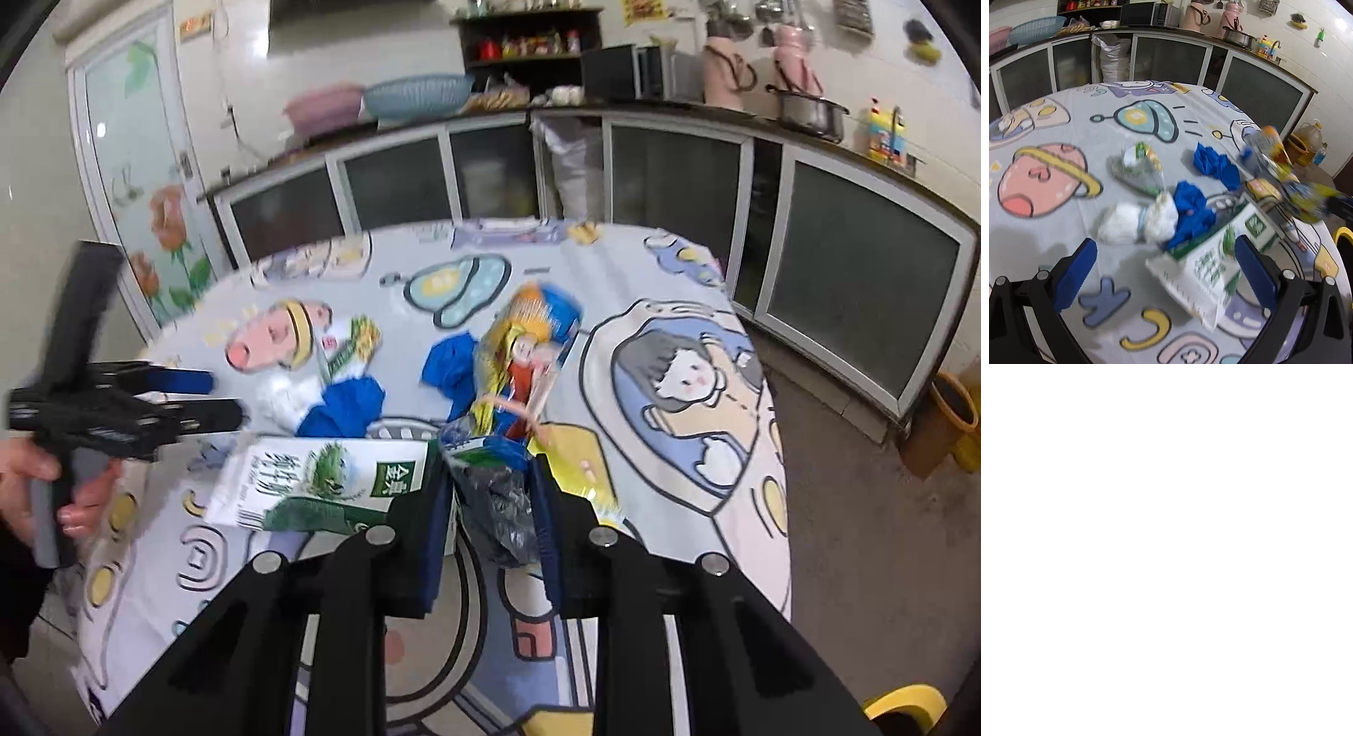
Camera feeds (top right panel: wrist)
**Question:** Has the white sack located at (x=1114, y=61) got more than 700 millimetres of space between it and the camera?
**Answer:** yes

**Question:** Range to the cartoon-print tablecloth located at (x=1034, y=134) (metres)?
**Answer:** It's roughly 0.246 metres from the lens.

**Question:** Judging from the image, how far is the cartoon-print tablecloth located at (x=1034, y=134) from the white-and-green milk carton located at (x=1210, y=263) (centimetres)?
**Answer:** They're about 36.1 centimetres apart.

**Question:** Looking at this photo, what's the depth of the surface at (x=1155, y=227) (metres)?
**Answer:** Looks like 0.155 metres.

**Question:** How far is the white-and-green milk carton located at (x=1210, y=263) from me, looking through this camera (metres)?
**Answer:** Approximately 0.147 metres.

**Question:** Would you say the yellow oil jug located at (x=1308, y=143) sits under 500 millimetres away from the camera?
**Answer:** no

